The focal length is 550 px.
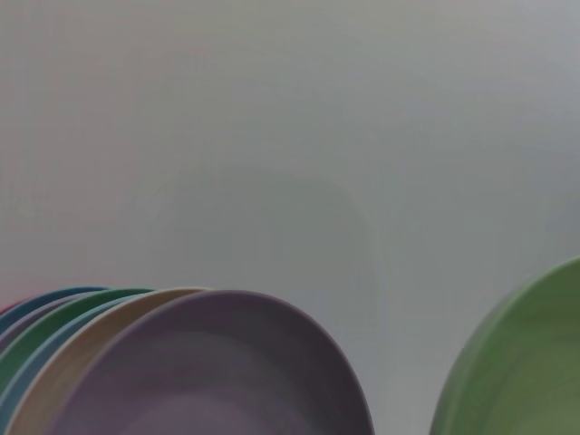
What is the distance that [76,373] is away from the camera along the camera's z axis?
260 millimetres

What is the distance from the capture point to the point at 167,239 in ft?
1.51

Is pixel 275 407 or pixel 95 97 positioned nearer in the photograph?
pixel 275 407

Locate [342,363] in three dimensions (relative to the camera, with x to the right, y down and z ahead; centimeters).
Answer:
(3.2, 8.0, 30.7)

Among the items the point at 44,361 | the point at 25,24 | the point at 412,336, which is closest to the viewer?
the point at 44,361

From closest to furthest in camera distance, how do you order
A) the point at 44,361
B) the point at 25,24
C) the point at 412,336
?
the point at 44,361
the point at 25,24
the point at 412,336

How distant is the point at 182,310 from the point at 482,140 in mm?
427

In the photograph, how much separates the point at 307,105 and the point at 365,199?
4.13 inches

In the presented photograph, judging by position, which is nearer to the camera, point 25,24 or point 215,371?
point 215,371

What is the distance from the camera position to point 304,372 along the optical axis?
0.31 m

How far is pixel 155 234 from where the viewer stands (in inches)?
18.05

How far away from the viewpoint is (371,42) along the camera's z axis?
54.6 centimetres

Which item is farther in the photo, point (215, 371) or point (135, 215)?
point (135, 215)

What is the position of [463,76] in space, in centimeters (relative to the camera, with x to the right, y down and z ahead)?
(18.8, -15.0, 58.2)

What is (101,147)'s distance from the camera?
45.3cm

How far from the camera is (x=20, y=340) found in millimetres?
310

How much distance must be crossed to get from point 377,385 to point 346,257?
0.394 ft

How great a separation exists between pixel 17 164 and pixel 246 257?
196 millimetres

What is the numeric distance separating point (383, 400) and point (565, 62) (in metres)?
0.43

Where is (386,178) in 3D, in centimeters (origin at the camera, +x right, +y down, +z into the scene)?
(10.0, -4.0, 53.9)

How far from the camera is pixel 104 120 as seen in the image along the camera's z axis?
456 mm

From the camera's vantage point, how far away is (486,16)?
0.60 meters

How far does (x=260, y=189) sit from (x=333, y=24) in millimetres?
180
